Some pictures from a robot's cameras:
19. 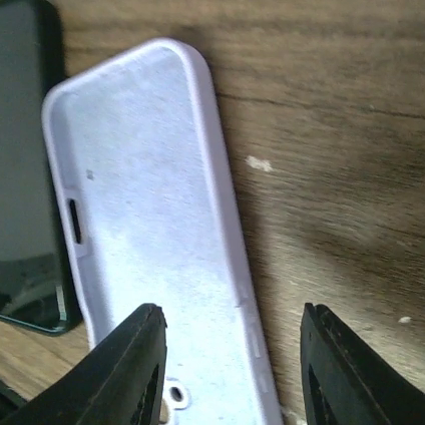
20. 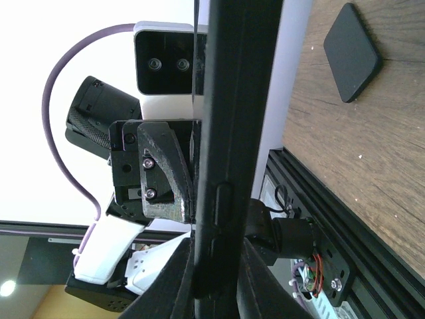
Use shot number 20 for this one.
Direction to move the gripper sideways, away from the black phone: left.
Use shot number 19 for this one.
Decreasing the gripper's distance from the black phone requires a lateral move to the left.
